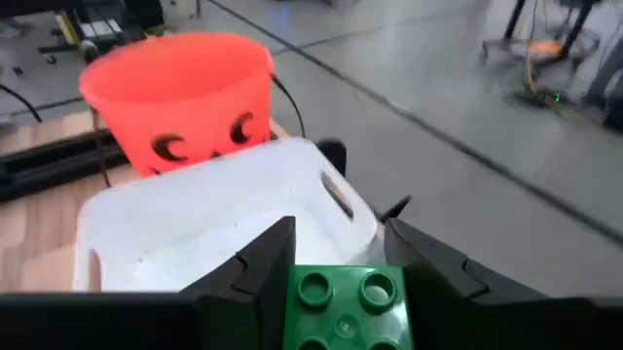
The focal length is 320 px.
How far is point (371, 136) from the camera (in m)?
1.953
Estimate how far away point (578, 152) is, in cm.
179.8
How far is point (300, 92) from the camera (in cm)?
239.7
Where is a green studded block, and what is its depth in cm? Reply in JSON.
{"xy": [347, 301], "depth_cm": 8.3}
